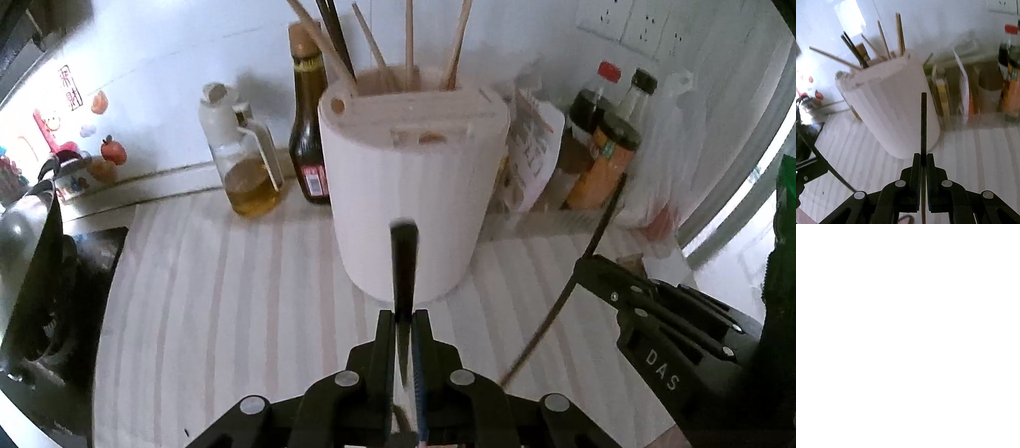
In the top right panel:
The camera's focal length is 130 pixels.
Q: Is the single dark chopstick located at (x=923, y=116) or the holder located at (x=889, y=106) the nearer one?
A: the single dark chopstick
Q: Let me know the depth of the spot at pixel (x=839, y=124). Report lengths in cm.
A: 46.9 cm
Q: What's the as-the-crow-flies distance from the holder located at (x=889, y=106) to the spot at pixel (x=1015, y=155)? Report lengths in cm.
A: 26.5 cm
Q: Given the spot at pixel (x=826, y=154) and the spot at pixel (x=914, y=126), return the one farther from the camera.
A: the spot at pixel (x=826, y=154)
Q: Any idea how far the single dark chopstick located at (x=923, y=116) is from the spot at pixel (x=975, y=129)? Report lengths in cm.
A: 20.7 cm
